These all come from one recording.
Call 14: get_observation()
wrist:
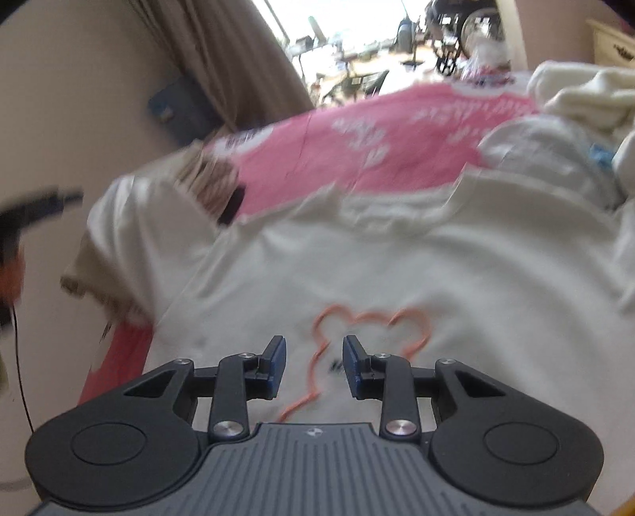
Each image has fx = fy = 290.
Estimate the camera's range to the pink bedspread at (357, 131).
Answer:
Around 17.8 inches.
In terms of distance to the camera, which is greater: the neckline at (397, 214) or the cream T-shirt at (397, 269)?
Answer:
The farther one is the neckline.
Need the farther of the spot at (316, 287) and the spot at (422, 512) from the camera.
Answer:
The spot at (316, 287) is deeper.
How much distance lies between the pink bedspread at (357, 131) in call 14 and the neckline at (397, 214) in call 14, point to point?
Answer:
Around 8.8 inches.
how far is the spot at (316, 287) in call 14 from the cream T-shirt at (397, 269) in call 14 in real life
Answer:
I get 3.2 inches.
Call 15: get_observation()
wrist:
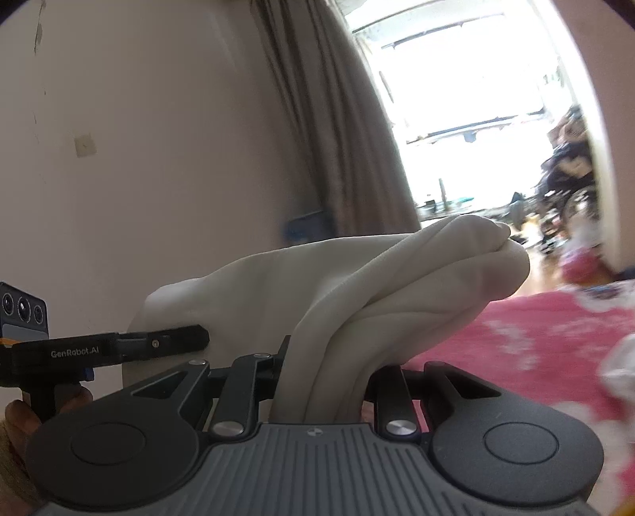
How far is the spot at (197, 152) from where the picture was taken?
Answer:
It's about 51.0 inches away.
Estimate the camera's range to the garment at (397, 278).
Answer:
Somewhere near 3.5 inches.
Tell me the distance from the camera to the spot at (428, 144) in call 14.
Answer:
Around 14.2 inches.
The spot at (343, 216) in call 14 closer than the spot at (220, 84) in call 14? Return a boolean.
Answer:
True
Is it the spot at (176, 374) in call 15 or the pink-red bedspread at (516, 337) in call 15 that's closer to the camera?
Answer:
Closer: the spot at (176, 374) in call 15
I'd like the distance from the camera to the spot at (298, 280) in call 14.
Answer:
Roughly 12.3 inches from the viewpoint.
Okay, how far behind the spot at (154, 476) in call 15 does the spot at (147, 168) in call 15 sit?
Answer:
Around 41.1 inches, I think.
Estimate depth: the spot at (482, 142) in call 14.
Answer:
It's 12.1 inches away.
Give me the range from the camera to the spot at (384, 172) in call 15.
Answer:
Maybe 58.2 inches.
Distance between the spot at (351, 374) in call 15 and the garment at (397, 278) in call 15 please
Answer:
roughly 1.3 inches
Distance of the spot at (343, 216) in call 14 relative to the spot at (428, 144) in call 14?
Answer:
approx 6.5 inches
